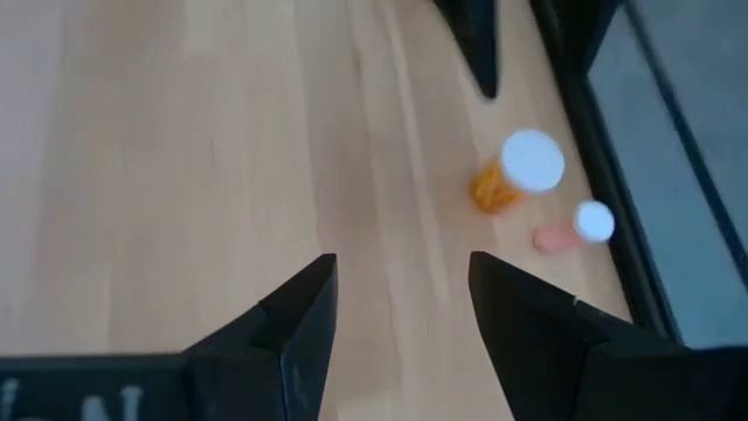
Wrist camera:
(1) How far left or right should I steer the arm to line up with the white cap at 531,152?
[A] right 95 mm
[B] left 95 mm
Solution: A
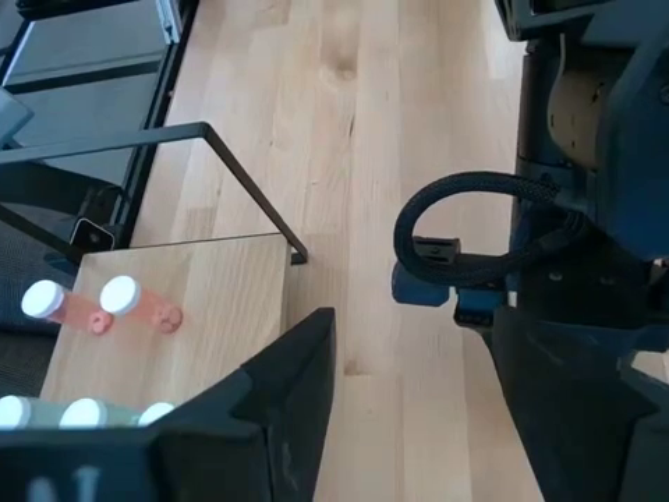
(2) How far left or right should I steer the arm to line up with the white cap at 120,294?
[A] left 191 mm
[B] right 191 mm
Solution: A
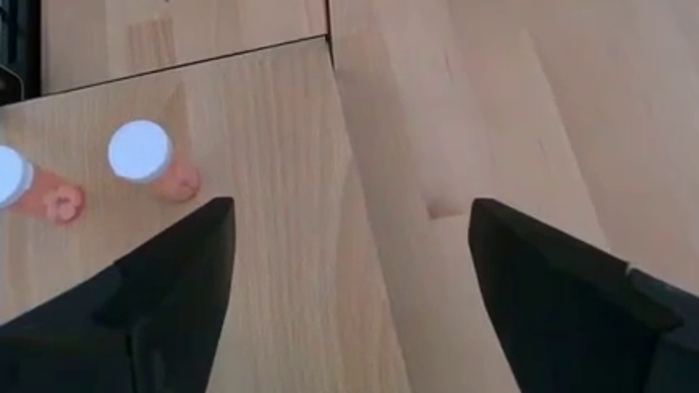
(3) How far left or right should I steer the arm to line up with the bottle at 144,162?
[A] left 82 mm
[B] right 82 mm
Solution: A
